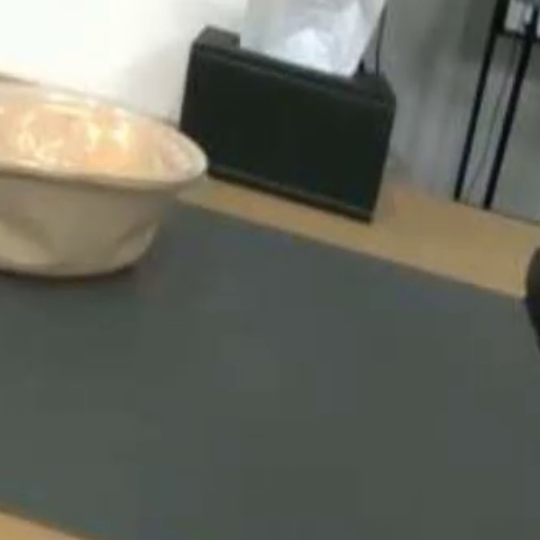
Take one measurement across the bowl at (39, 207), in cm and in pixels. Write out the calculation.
Real span ≈ 13.7 cm
Edge pixels: (29, 273), (58, 89)
Span in the image = sqrt((58 - 29)^2 + (273 - 89)^2) = 186 px
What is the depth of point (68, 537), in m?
0.344
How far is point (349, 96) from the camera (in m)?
0.738
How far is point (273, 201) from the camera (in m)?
0.751
